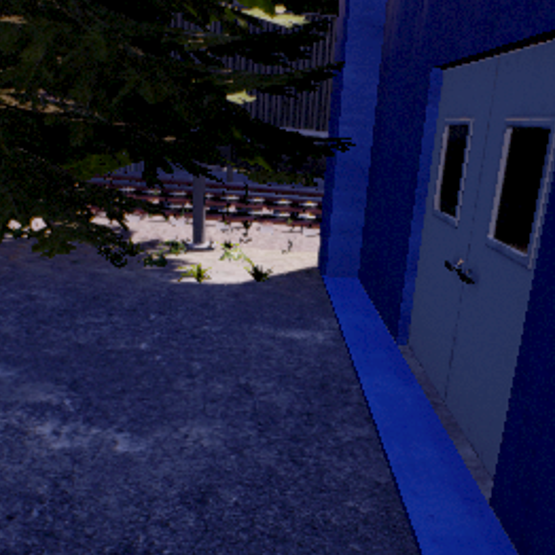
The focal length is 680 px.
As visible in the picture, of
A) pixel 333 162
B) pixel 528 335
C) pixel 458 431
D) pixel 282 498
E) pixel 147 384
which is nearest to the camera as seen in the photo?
pixel 528 335

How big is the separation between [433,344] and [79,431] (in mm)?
2893

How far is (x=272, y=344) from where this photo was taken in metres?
6.50

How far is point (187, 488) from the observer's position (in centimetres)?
378

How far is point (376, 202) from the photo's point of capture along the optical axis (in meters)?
8.48

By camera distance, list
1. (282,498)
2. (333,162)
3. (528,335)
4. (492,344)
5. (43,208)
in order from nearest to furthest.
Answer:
(528,335) → (282,498) → (492,344) → (43,208) → (333,162)

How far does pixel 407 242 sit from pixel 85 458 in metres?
3.66

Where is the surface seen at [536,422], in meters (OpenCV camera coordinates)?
(1.27, 0.72, 3.14)

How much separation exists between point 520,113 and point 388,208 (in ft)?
11.4

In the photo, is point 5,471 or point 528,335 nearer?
point 528,335

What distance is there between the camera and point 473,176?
493 centimetres

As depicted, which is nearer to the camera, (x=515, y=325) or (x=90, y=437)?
(x=515, y=325)

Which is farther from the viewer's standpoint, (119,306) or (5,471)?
(119,306)

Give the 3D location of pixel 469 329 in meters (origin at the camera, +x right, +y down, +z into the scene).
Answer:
(1.37, 0.39, 4.68)

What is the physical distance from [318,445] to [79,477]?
1.51 m

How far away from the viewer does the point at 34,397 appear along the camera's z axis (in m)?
4.94

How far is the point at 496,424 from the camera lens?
3.96 meters

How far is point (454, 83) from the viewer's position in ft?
18.7

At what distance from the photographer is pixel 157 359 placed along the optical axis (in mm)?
5891

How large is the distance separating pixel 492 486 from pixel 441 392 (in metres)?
1.39

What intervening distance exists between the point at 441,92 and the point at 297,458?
3.57 m

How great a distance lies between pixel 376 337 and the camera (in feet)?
22.2

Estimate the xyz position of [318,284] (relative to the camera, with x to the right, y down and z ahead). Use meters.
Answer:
(0.59, 0.16, 9.16)
